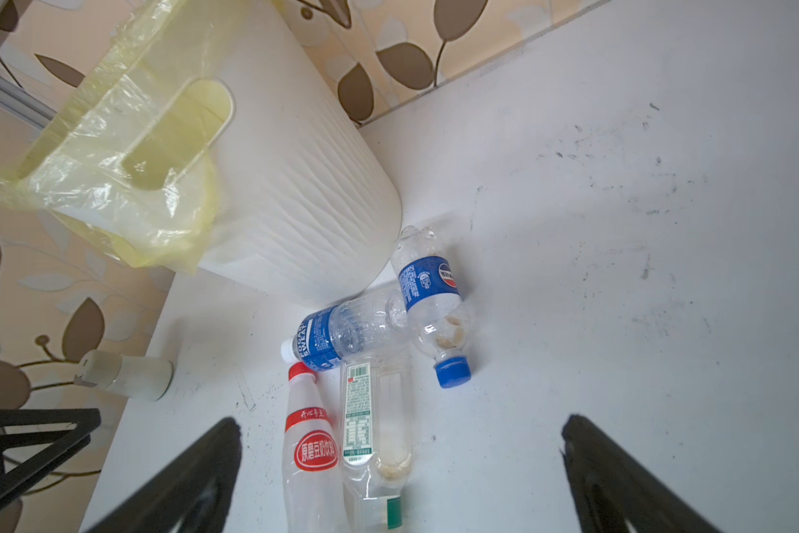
[request] If this photo were flipped top-to-bottom, would the blue label at pixel (425, 280) appear to the right or left of the white cap at pixel (287, 348)?
[reply] right
[request] If the picture were mirrored vertically, on which side of the blue cap at pixel (454, 374) would the white cap at pixel (287, 348) show up, left or right?
[reply] left
[request] If a right-to-left scan line sweeps across the photo, does it pass the gripper before or after the blue cap at pixel (454, 374)?
[reply] after
[request] In image coordinates where y increases downward, which object has the bigger y value: the green-and-white label at pixel (358, 407) or the blue label at pixel (425, 280)?
[reply] the green-and-white label
[request] In pixel coordinates where y counts downward from the top row, which of the blue label at pixel (425, 280) or the blue cap at pixel (454, 374) has the smaller y value?
[reply] the blue label
